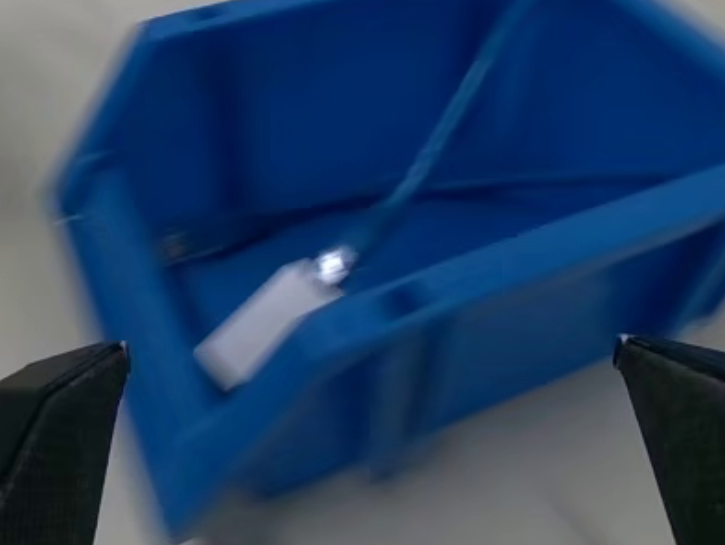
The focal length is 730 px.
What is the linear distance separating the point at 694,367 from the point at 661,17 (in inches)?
5.98

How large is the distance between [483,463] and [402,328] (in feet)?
0.256

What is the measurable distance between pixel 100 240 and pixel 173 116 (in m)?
0.042

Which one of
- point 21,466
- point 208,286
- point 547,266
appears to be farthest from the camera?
point 208,286

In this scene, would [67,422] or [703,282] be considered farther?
[703,282]

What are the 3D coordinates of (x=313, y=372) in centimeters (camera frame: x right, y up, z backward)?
(-0.9, -1.9, -13.2)

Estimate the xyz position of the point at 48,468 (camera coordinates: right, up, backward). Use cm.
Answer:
(-3.1, -2.0, -6.9)

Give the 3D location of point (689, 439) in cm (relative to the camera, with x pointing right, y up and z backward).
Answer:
(3.8, -2.0, -8.8)

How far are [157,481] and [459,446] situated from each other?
0.083m

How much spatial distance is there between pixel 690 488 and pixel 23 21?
0.364 metres

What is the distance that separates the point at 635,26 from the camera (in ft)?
0.703

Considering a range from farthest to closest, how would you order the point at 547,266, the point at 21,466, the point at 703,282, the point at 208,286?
1. the point at 208,286
2. the point at 703,282
3. the point at 547,266
4. the point at 21,466

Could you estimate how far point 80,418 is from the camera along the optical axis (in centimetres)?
7.9

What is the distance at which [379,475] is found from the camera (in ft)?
0.627

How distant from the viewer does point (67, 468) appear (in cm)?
7.4

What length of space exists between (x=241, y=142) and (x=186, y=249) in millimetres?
40

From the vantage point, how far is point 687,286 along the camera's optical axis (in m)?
0.189

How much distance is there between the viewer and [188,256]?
0.237 metres

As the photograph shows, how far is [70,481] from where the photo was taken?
0.247 feet

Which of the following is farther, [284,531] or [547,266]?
[284,531]

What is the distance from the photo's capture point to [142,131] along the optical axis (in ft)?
0.677

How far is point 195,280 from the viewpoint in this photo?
0.237 metres
